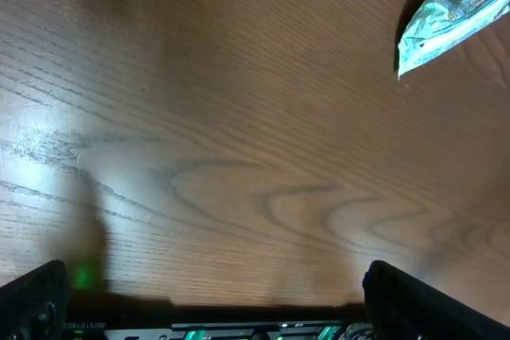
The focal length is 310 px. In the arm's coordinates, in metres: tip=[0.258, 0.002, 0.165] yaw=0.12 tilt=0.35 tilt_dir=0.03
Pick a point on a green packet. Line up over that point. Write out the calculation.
Green packet: at (448, 20)
Where the gripper would land: (135, 113)
Gap right in the image ≈ 0.289 m
Gap up in the image ≈ 0.069 m
Image right, in the arm's axes = (cos(yaw), sin(yaw)) = (cos(0.12), sin(0.12)) = (0.993, 0.120)
Image up, in the arm's axes = (-sin(yaw), cos(yaw)) = (-0.120, 0.993)
Move = gap right × image right + gap up × image up = 0.289 × (0.993, 0.120) + 0.069 × (-0.120, 0.993) = (0.279, 0.103) m
Target = tip + move = (0.258, 0.002) + (0.279, 0.103) = (0.537, 0.105) m
Distance to move = √(0.279² + 0.103²) = 0.297 m
Lined up already (within 0.02 m)? 0.297 ≥ 0.02, so no
